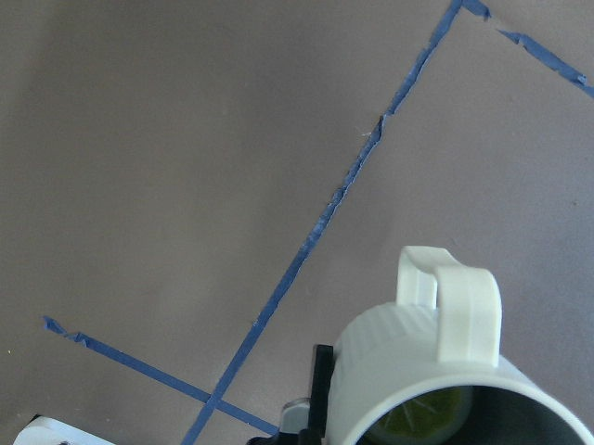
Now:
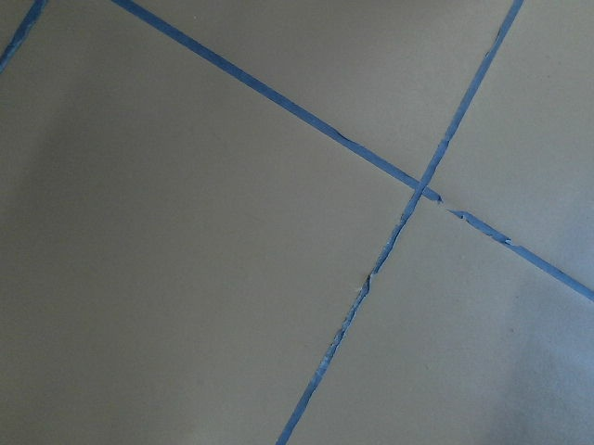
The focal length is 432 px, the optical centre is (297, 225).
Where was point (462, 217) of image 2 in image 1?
[518, 42]
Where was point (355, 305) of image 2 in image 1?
[362, 155]
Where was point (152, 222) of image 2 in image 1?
[99, 30]
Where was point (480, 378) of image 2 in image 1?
[523, 262]
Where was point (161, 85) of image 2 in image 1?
out of view
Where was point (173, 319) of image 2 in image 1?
[130, 158]
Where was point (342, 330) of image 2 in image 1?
[342, 187]
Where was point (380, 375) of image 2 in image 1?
[390, 248]
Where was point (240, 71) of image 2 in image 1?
out of view
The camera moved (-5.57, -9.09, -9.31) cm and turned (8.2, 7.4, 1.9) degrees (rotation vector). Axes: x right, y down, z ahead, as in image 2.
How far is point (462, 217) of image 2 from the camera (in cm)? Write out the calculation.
Match in image 1: (518, 42)
Lens distortion: small
Corrected for the turn = (518, 42) rotated by (-8.2, -7.4, -1.9) degrees = (439, 113)
Shift in y = 113 - 217 = -104 px
Pixels from centre = 113 - 225 = -112 px
Depth = (focal length * move down - pixels from centre * move ahead) / shift = (432 * (-9.09) - (-112) * (-9.31)) / (-104) = (-3926.88 - 1042.72) / (-104) = -4969.6 / (-104) = 47.8 cm
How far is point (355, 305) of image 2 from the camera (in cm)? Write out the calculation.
Match in image 1: (362, 155)
Lens distortion: small
Corrected for the turn = (362, 155) rotated by (-8.2, -7.4, -1.9) degrees = (304, 217)
Shift in y = 217 - 305 = -88 px
Pixels from centre = 217 - 225 = -8 px
Depth = (focal length * move down - pixels from centre * move ahead) / shift = (432 * (-9.09) - (-8) * (-9.31)) / (-88) = (-3926.88 - 74.48) / (-88) = -4001.36 / (-88) = 45.5 cm
